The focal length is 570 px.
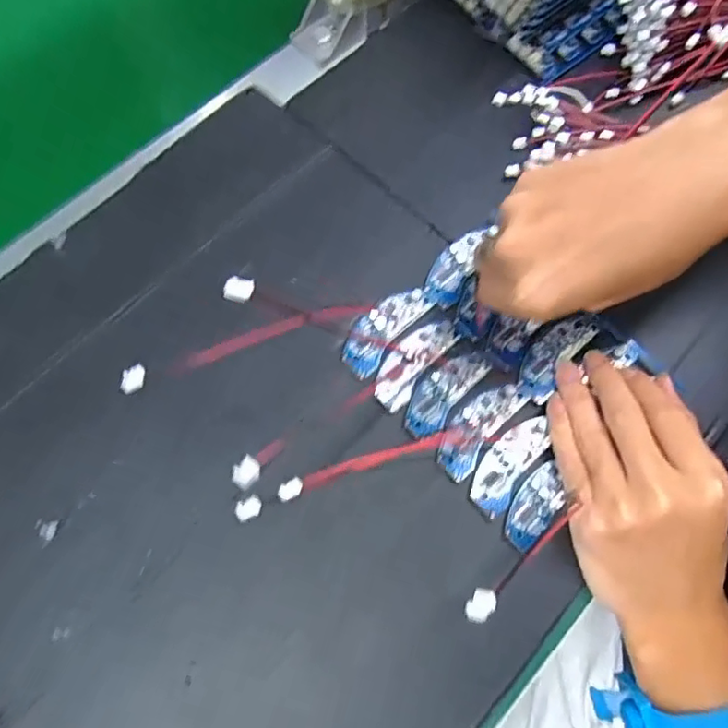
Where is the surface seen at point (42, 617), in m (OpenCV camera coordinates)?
(-0.158, 0.126, 0.301)

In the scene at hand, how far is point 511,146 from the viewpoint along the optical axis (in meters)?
0.383

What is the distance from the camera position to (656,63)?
0.381m

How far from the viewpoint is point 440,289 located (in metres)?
0.346

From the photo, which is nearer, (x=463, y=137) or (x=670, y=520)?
(x=670, y=520)

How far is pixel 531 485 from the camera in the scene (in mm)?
305

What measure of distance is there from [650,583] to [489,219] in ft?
0.752

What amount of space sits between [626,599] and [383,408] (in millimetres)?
160

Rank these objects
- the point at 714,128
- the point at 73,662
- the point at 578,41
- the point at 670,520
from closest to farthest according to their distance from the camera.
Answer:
the point at 714,128 → the point at 670,520 → the point at 73,662 → the point at 578,41

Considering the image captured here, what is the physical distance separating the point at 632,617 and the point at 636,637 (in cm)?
1.0

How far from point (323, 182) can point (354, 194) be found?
0.021 metres

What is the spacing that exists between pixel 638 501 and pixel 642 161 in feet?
0.495

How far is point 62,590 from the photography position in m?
0.303

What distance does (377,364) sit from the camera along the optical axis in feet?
1.077

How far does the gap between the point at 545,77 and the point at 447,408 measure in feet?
0.837

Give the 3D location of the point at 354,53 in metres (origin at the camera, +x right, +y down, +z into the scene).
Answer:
(-0.005, -0.220, 0.409)

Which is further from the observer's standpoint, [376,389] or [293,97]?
[293,97]

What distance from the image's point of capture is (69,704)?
0.285 meters

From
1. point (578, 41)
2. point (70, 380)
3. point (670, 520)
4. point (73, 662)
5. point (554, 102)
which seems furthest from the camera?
point (578, 41)

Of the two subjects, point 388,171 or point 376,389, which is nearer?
point 376,389

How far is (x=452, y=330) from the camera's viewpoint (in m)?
0.336

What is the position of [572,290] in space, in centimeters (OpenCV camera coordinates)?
(9.2, -3.3, 24.5)

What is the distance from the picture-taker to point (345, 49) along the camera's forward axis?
0.405 m
